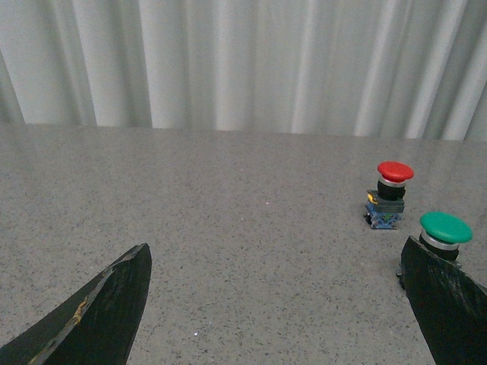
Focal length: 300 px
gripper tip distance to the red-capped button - 0.286 m
